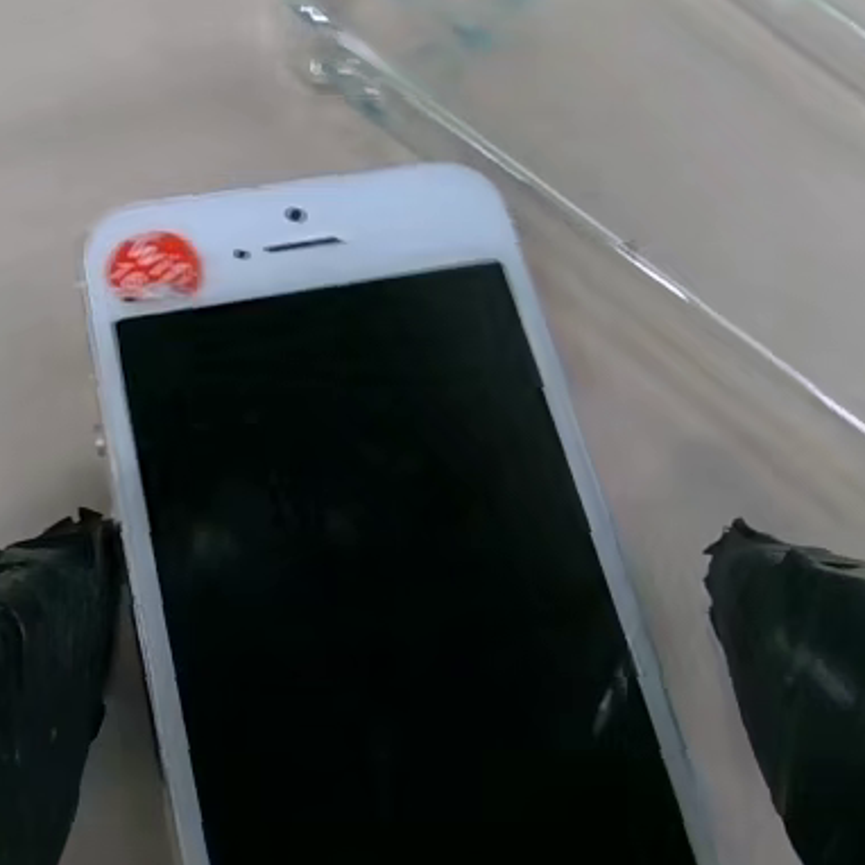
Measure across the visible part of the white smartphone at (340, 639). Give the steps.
Physical span ~ 5.3 cm
Endpoints: (149, 672), (631, 589)
Apparent span = sqrt((631 - 149)**2 + (672 - 589)**2) = 489 px
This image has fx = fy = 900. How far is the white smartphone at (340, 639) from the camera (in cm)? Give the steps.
Depth = focal length * physical span / apparent span = 900 * 5.3 / 489 = 9.8 cm
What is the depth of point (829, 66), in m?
0.14
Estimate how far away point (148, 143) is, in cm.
12.3
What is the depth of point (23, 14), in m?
0.12
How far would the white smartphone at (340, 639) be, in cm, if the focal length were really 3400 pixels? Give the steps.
Depth = focal length * physical span / apparent span = 3400 * 5.3 / 489 = 36.9 cm
